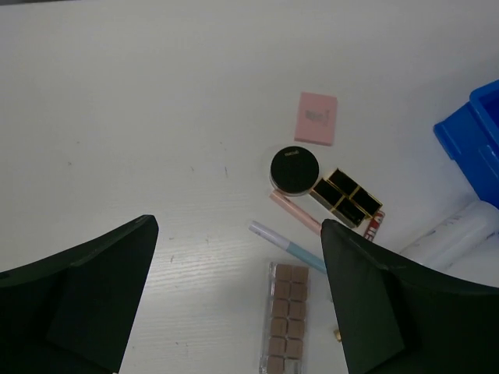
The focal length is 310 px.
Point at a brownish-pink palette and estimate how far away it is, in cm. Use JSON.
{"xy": [286, 313], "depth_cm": 36.1}
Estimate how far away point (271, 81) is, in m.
0.45
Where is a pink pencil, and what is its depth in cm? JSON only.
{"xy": [284, 202], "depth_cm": 40.0}
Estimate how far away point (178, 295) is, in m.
0.38
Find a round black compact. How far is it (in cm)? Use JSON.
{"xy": [293, 167], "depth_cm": 39.1}
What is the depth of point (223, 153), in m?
0.42
